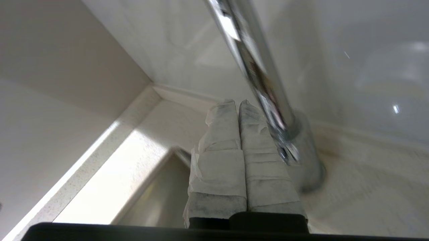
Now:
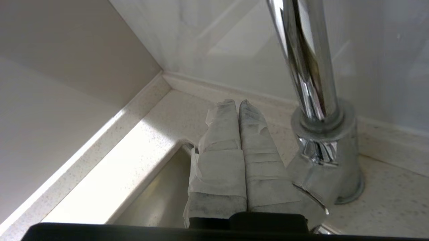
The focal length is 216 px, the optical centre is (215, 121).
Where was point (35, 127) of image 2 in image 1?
[35, 142]
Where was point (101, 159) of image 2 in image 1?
[98, 168]
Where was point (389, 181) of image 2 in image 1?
[344, 172]
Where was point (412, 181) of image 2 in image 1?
[360, 171]
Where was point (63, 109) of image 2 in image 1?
[61, 124]
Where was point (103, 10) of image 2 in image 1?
[94, 30]
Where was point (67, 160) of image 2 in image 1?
[67, 171]
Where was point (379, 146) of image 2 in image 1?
[336, 143]
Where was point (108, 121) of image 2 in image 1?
[103, 132]
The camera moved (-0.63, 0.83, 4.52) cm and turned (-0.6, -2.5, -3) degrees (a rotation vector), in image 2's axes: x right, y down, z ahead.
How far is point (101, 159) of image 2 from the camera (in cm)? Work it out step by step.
Match in image 1: (98, 168)
Lens distortion: small
With the camera's turn undone = (98, 168) rotated by (0.6, 2.5, 3) degrees = (108, 159)
Disparity in x = 108 - 101 = 7 px, too small to triangulate
Estimated depth ~ 48.0 cm
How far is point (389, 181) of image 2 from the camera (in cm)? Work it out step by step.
Match in image 1: (344, 172)
Lens distortion: small
With the camera's turn undone = (344, 172) rotated by (0.6, 2.5, 3) degrees = (354, 178)
Disparity in x = 354 - 389 = -35 px
Pixels from centre = 354 - 215 = 139 px
Depth = (focal length * move right - pixels from centre * move ahead) / disparity = (216 * (-0.63) - 139 * 4.52) / (-35) = (-136.08 - 628.28) / (-35) = -764.36 / (-35) = 21.8 cm
